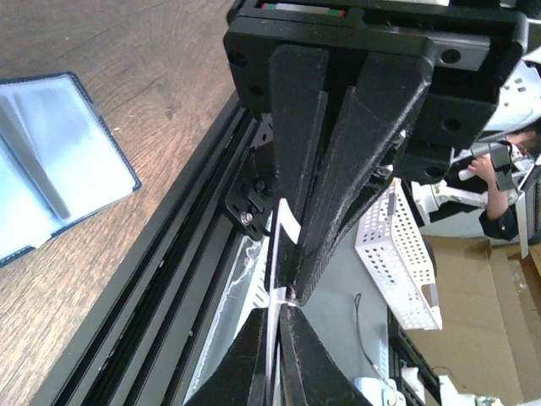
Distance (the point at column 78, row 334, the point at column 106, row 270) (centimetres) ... 4.6
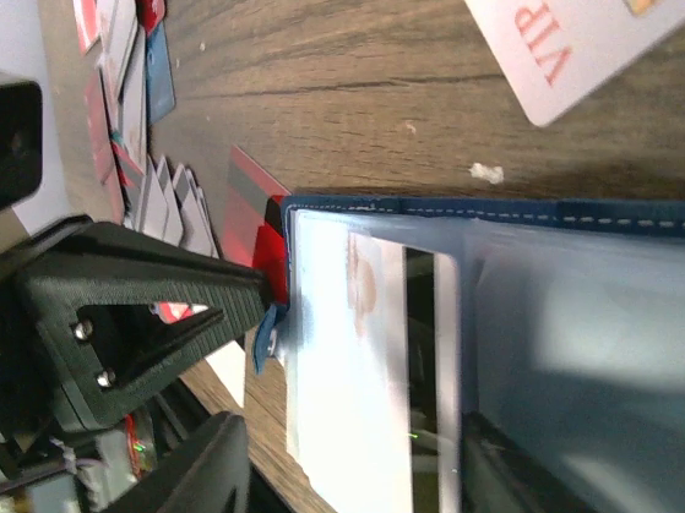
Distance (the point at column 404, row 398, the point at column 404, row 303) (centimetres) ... 2.1
